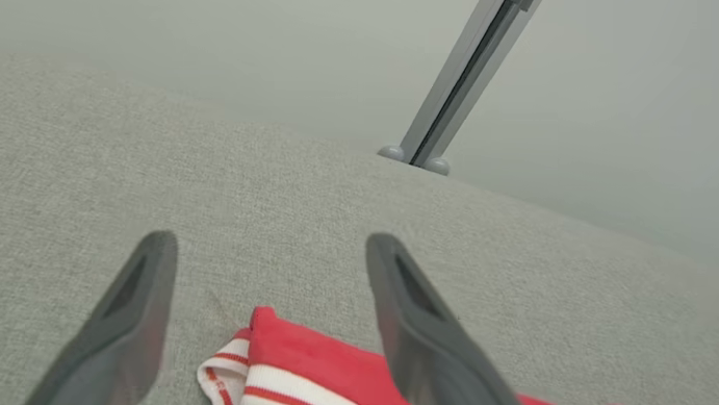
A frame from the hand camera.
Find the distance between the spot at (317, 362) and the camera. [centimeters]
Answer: About 21.1 cm from the camera.
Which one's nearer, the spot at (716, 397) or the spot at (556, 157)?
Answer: Going with the spot at (716, 397).
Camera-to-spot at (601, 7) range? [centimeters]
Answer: It's about 68.4 cm away.
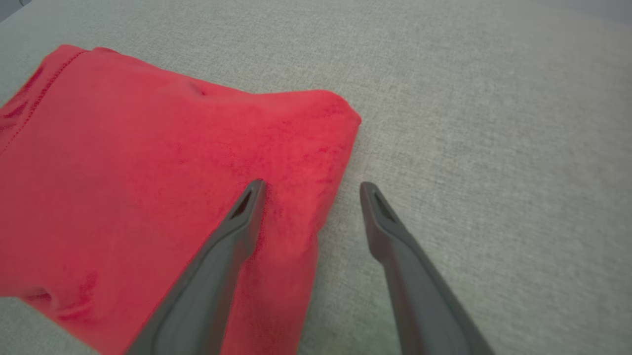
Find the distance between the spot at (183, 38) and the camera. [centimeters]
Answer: About 21.1 cm from the camera.
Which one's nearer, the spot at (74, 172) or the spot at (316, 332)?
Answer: Going with the spot at (316, 332).
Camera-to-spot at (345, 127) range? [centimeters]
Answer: It's about 12.4 cm away.
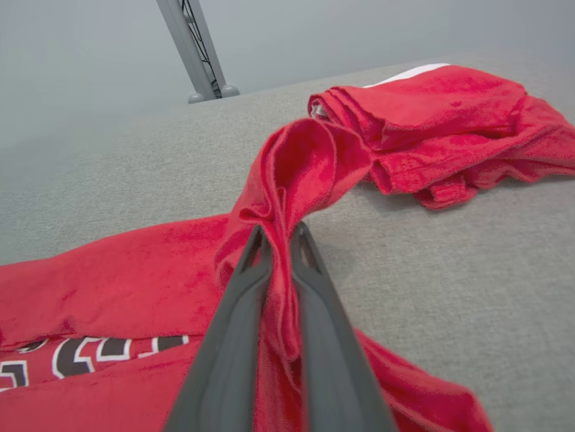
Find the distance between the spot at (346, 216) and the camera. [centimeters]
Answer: About 19.7 cm from the camera.
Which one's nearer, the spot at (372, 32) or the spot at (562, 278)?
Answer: Going with the spot at (562, 278).
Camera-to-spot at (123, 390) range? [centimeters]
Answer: It's about 14.0 cm away.
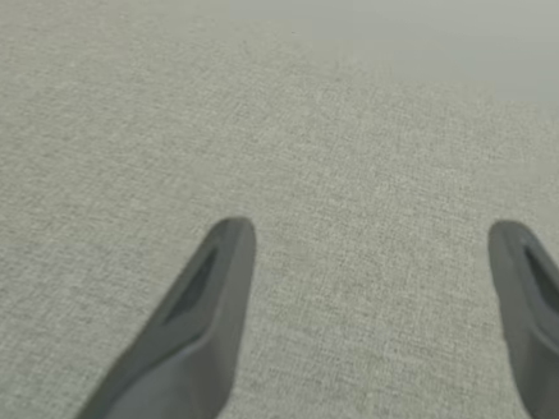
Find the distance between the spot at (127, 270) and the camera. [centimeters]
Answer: About 22.8 cm from the camera.
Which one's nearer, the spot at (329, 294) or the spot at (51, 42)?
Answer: Going with the spot at (329, 294).
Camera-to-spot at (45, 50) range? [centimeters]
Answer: It's about 36.2 cm away.
